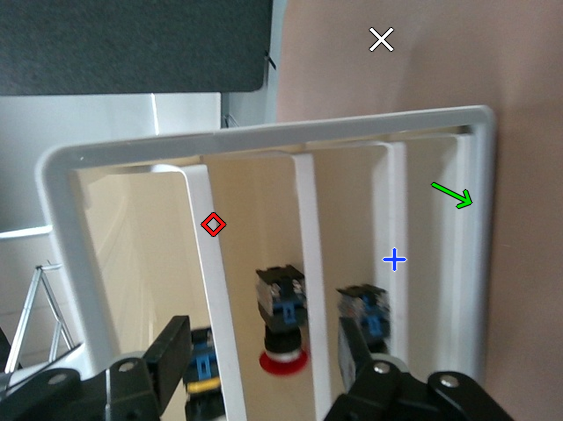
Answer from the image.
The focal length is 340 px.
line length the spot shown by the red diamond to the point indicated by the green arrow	7.8 inches
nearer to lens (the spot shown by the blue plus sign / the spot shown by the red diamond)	The spot shown by the red diamond
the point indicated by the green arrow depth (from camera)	10.4 inches
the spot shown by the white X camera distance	14.4 inches
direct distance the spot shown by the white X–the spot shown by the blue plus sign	10.0 inches
